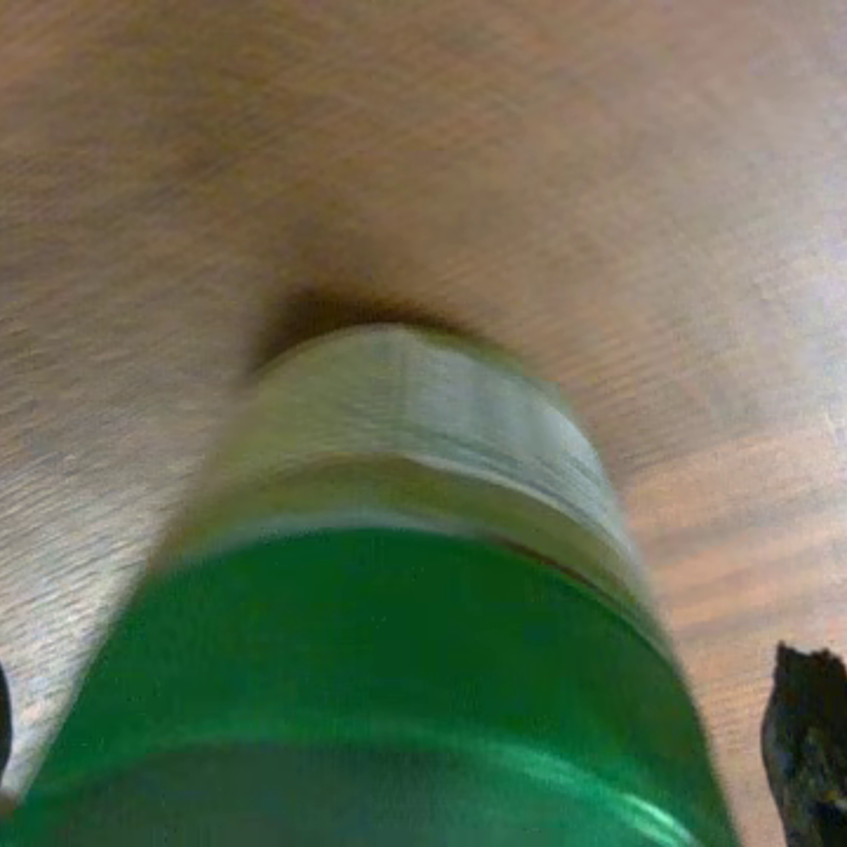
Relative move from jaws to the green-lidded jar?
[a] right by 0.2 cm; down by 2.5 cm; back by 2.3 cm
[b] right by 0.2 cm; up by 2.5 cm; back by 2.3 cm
[b]
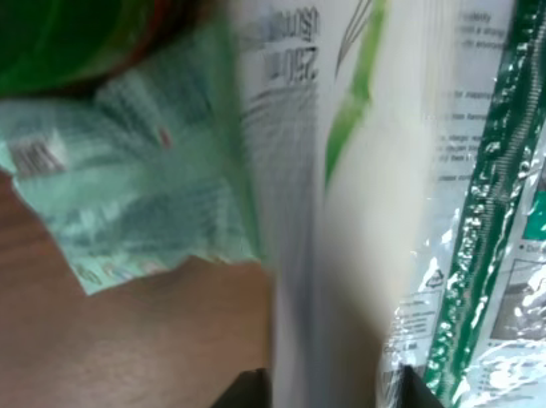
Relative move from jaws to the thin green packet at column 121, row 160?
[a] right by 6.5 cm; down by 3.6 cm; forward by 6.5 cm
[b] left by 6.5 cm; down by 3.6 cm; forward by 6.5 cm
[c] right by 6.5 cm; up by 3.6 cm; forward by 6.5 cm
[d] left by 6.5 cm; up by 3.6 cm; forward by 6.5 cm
[d]
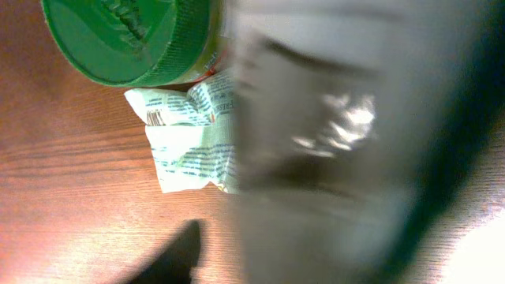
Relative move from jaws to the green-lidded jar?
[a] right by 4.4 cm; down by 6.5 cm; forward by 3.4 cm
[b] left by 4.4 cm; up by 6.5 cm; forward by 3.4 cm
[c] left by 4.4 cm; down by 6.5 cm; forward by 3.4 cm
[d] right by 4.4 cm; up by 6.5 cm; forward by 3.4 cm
[b]
